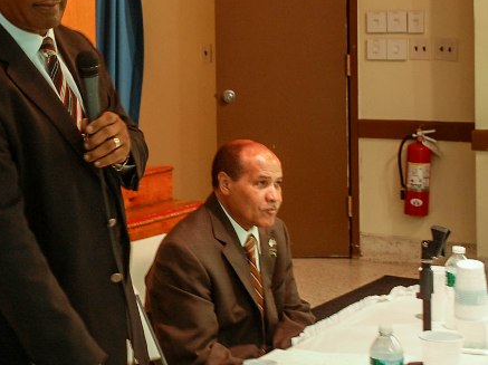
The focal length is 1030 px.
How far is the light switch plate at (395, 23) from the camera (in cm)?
599.8
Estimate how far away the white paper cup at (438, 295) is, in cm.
276.6
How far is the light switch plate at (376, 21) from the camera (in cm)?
605.1
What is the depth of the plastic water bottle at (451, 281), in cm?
277.3
